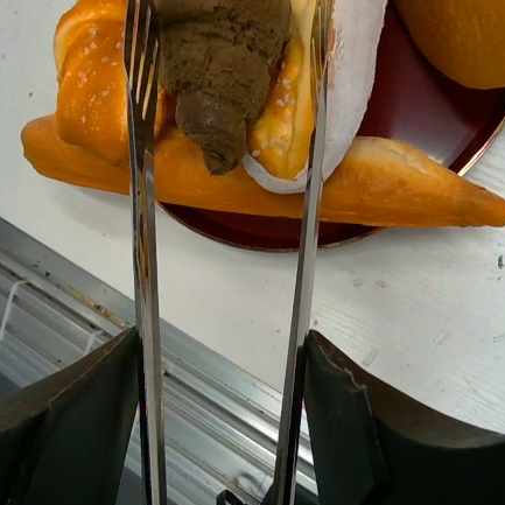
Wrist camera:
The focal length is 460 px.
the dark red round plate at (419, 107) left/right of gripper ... Right.
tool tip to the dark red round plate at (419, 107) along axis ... 19.2 cm.
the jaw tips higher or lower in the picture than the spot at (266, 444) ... Higher.
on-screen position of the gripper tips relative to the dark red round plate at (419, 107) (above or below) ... Below.
